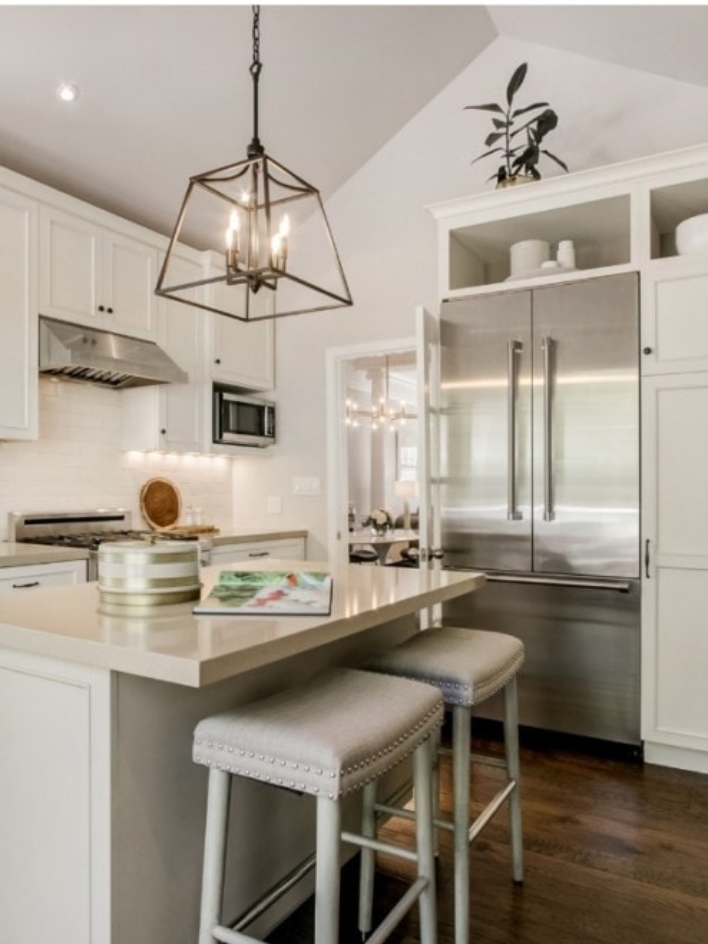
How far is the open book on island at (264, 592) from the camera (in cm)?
171.1
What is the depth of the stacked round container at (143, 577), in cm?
164.7
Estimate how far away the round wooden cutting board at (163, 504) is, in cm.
426.2
